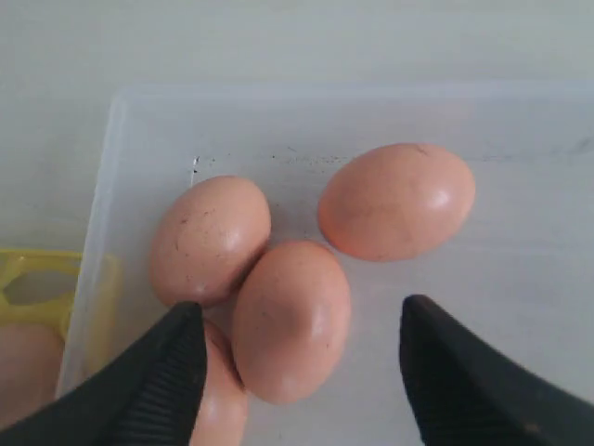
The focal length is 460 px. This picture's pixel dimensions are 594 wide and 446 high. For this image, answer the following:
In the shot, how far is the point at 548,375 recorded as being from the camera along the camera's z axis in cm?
17.8

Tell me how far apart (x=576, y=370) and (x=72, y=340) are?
0.183 m

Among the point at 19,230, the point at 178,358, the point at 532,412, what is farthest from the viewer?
the point at 19,230

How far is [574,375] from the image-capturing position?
0.176 m

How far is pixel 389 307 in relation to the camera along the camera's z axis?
0.194 m

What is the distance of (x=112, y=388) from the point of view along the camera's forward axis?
7.8 cm

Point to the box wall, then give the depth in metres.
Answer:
(103, 214), 0.163 metres

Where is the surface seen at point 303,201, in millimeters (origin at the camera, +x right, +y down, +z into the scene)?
(3, -2, 210)

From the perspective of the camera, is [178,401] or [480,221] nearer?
[178,401]

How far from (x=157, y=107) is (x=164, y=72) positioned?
79mm

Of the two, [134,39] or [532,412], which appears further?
[134,39]

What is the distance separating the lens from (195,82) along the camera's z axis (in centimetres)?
23.6

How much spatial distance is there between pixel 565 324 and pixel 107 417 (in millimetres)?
175

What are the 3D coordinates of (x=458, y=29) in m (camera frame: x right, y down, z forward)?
(0.077, -0.083, 0.218)

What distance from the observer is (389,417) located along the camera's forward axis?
0.602ft

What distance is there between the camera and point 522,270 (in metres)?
0.188

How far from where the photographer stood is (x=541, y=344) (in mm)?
181

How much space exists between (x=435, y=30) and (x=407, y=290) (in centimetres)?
12.4
